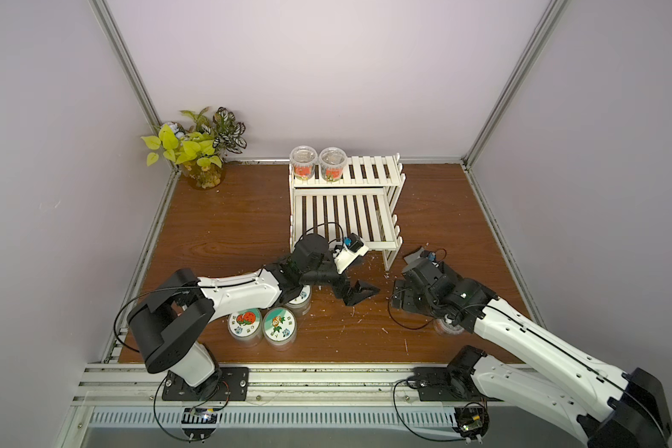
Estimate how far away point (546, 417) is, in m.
0.52
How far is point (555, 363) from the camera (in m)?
0.45
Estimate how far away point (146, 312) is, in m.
0.47
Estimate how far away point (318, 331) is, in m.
0.83
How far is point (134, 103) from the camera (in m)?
1.01
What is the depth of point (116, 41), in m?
0.88
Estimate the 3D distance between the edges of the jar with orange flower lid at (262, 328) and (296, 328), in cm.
8.5
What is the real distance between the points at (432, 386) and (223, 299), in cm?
58.2
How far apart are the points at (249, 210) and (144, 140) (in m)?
0.40
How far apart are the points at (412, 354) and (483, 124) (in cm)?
82.3
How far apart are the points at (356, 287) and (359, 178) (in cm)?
27.5
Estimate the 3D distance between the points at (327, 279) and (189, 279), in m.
0.33
